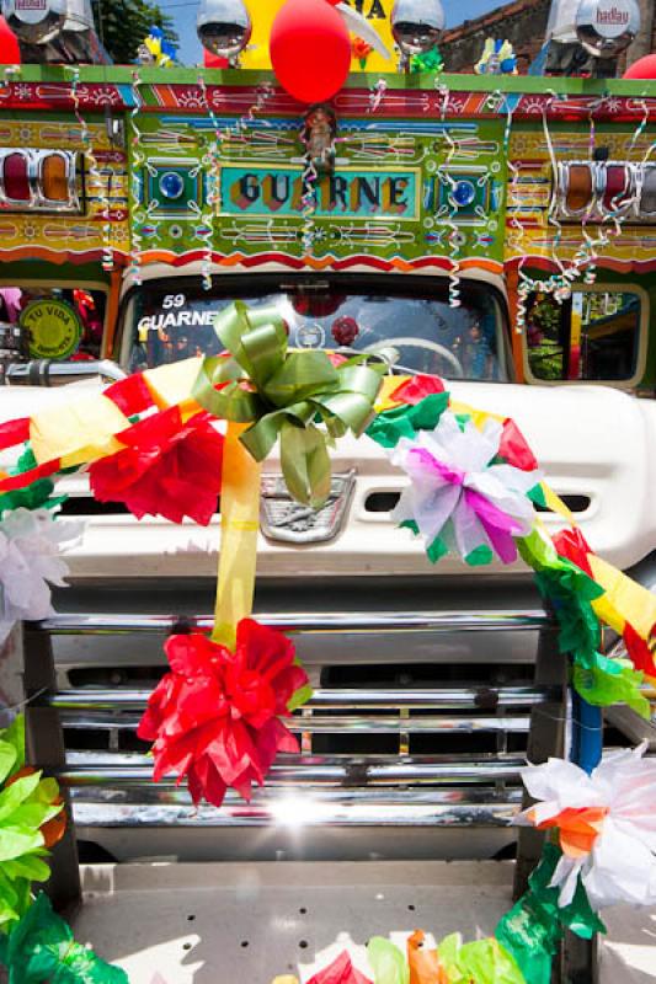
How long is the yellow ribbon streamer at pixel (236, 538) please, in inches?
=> about 16.2 in
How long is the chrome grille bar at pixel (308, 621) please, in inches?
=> about 41.7 in
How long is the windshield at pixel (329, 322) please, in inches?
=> about 55.0 in
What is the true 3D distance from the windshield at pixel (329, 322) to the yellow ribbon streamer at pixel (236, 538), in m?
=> about 2.156 m
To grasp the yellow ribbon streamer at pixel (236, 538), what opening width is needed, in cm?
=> about 6.3 cm
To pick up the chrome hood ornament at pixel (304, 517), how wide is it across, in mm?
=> about 203 mm
